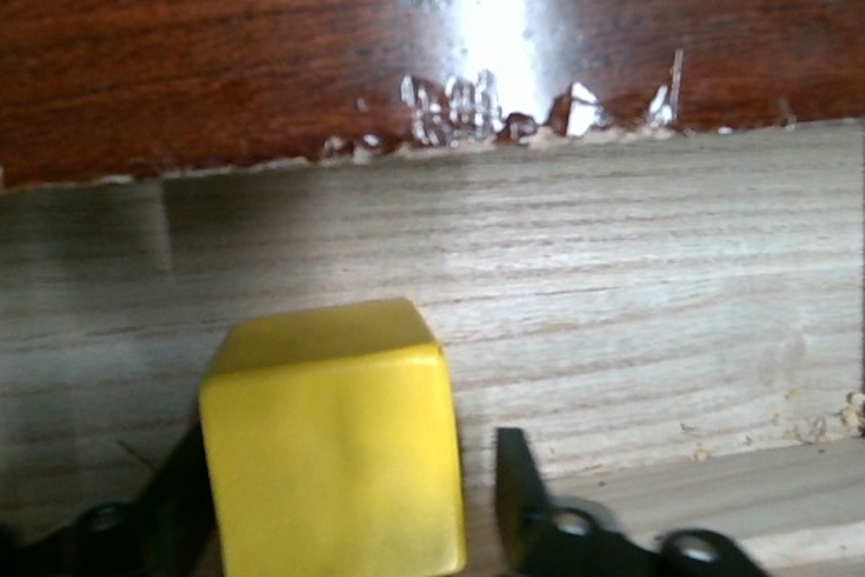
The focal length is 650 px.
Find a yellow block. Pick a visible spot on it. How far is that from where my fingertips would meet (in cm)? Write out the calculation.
Where the fingertips would meet: at (363, 457), depth ≈ 16.4 cm
Yellow block: at (329, 427), depth ≈ 12.6 cm
Ahead = object depth - fingertip depth = 12.6 - 16.4 = -3.8 cm
Right of the fingertips ≈ -0.4 cm
Down from the fingertips ≈ -2.0 cm
Distance = √(ahead² + right² + down²) = √((-3.8)² + (-0.4)² + (-2.0)²) = 4.3 cm
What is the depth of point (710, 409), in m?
0.188
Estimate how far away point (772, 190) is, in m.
0.185
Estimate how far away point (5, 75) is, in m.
0.078
